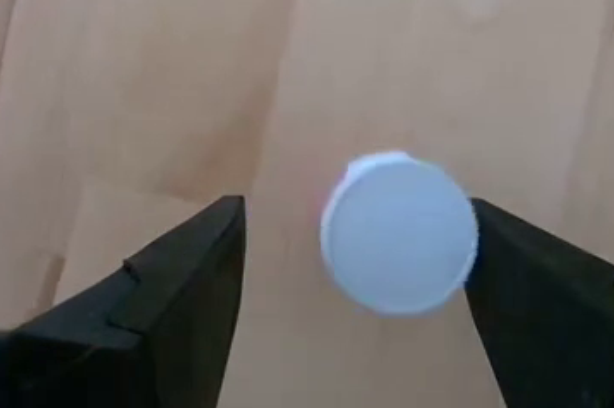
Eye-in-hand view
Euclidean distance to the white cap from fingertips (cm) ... 2.2
